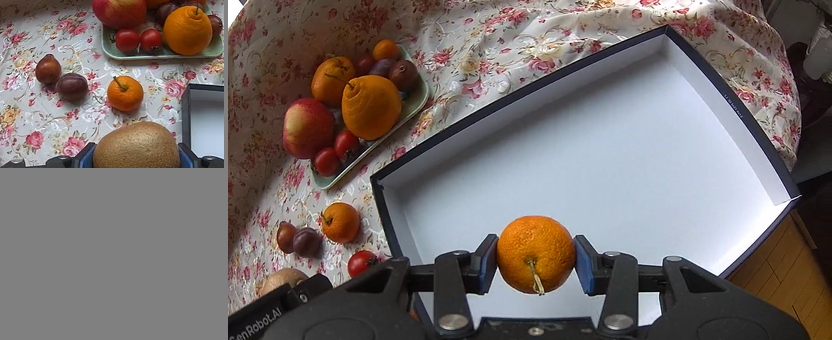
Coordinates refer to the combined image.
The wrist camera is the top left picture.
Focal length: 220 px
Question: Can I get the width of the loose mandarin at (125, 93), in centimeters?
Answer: approximately 4.3cm

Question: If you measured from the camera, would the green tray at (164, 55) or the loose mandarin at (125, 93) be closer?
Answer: the loose mandarin

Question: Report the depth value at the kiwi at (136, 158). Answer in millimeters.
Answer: approximately 114mm

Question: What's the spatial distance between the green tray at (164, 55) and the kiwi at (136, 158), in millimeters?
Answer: approximately 204mm

